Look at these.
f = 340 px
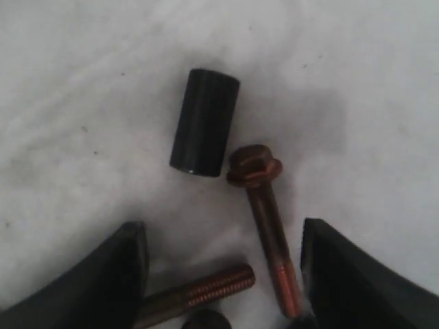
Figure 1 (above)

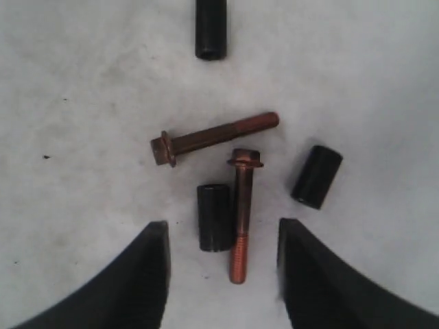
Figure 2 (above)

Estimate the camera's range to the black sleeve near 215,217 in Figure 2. The black sleeve near 215,217 in Figure 2 sits 7.4 in from the camera.
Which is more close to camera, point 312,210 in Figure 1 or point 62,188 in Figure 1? In the depth comparison of point 312,210 in Figure 1 and point 62,188 in Figure 1, the closer one is point 62,188 in Figure 1.
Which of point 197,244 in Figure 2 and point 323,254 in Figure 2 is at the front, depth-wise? Looking at point 197,244 in Figure 2 and point 323,254 in Figure 2, what sits nearer the lens is point 323,254 in Figure 2.
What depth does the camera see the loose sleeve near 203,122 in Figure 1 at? In camera coordinates, the loose sleeve near 203,122 in Figure 1 has a depth of 4.3 in.
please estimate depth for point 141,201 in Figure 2 The depth of point 141,201 in Figure 2 is 7.6 in.
